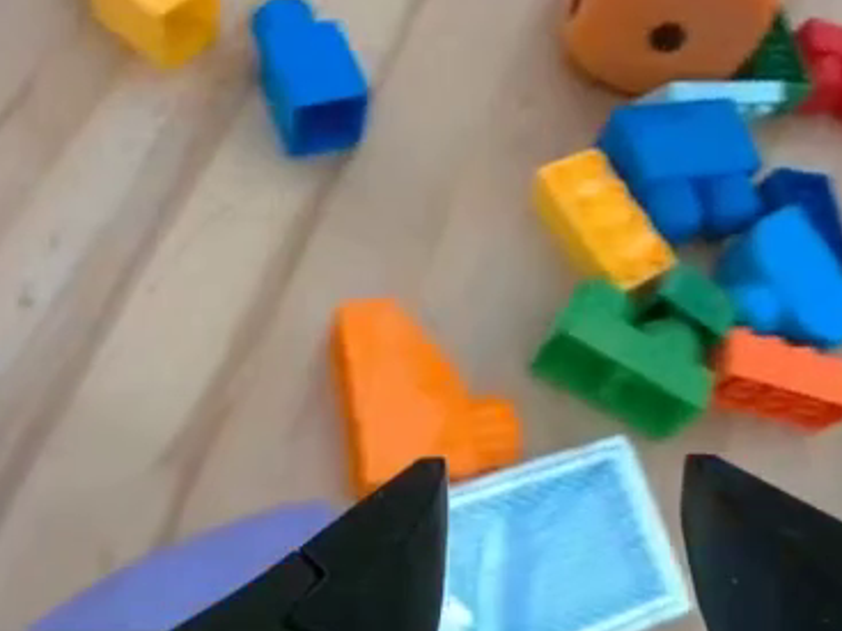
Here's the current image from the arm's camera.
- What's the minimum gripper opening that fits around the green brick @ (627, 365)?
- ~4.1 cm
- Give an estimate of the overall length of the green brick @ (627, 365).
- ~6.4 cm
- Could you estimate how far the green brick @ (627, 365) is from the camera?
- ~27.2 cm
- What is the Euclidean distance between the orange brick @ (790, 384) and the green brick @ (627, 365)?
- ~7.1 cm
